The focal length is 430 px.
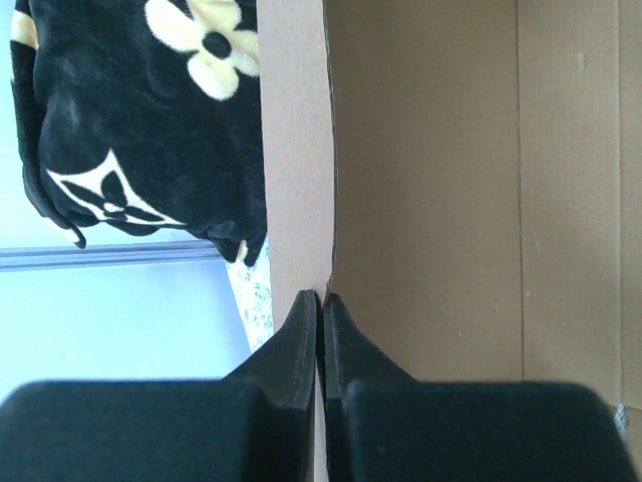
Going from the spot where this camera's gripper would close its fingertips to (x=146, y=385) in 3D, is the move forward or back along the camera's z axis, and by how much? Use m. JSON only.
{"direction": "back", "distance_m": 0.115}

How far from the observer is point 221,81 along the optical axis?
1.356 ft

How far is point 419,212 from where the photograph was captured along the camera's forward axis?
0.237 m

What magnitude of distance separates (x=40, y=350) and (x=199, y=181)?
16.28 inches

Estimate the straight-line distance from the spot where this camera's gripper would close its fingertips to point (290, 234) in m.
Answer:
0.027

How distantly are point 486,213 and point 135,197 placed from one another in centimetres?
40.5

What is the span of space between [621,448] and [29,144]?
61.5cm

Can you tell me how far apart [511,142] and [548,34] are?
0.062 metres

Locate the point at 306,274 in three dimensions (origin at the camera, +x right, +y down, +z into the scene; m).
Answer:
(-0.005, 0.011, 0.148)

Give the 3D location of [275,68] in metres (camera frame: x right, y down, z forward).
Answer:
(-0.017, -0.064, 0.162)

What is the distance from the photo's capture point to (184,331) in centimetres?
77.3

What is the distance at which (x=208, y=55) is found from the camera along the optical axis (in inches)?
15.56

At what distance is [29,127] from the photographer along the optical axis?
50.4 centimetres

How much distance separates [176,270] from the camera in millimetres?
859

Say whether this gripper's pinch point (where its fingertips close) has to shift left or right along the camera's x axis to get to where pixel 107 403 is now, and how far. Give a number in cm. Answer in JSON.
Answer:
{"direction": "left", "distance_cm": 1.8}

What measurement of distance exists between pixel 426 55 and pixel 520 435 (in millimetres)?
243

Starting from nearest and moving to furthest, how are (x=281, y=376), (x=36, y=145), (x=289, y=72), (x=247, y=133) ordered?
(x=281, y=376)
(x=289, y=72)
(x=247, y=133)
(x=36, y=145)

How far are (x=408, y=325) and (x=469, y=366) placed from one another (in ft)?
0.179

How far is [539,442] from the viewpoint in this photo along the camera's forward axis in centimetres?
3.1

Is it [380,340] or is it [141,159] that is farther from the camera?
[141,159]

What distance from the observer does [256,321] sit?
71.2 cm

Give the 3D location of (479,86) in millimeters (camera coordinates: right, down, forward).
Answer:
(95, -92, 254)

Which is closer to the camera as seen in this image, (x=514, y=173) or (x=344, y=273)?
(x=344, y=273)

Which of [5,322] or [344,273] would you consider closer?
[344,273]

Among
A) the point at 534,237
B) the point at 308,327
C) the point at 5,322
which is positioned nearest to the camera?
the point at 308,327

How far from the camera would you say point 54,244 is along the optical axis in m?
0.765

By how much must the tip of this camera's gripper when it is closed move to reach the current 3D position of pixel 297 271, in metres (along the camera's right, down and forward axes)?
(-0.010, -0.009, 0.004)
